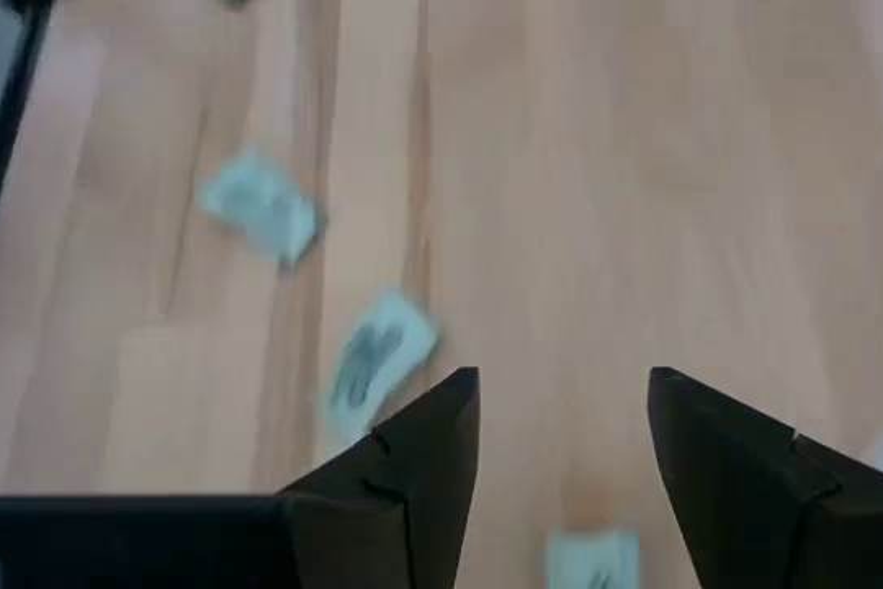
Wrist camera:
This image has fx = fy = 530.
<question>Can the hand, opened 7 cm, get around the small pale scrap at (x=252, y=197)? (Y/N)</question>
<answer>Y</answer>
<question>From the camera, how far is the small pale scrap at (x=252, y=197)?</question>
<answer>approximately 23.5 cm</answer>
